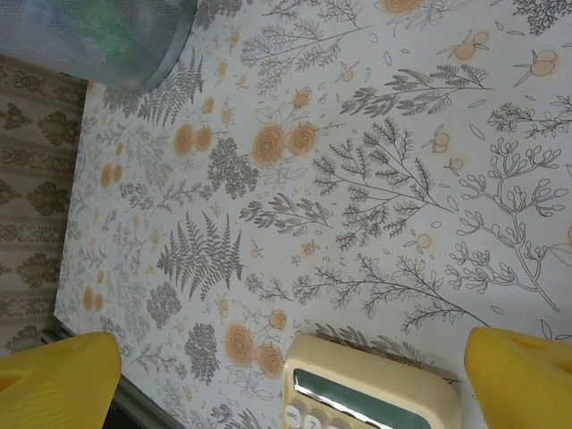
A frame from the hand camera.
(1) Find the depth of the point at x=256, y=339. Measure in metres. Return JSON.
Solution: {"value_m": 0.323}
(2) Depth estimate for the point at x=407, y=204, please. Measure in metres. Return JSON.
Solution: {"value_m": 0.245}
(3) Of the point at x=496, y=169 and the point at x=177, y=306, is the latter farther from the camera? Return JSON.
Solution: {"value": true}
